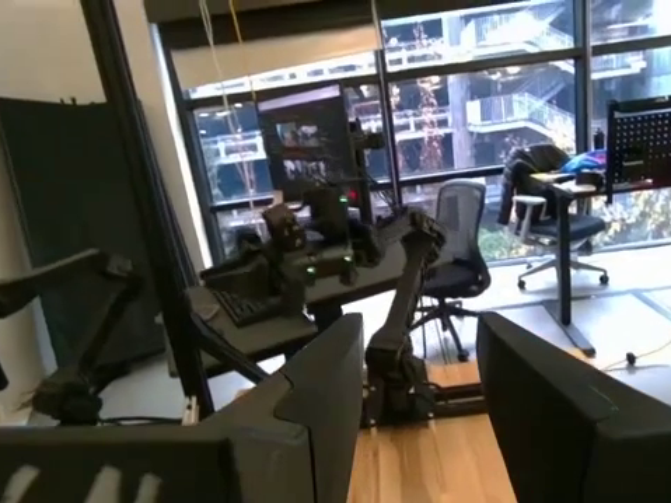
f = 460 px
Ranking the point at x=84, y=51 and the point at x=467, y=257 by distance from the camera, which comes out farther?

point at x=84, y=51

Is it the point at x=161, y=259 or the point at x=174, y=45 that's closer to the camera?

point at x=161, y=259

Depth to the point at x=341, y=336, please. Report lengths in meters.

0.09

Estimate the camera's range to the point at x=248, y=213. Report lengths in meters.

4.00

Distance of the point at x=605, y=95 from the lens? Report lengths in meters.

3.62

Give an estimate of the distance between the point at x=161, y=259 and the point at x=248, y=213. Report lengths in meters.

3.30

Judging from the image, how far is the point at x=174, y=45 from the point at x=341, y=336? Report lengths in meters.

4.04

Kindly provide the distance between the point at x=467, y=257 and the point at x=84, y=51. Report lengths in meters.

3.27

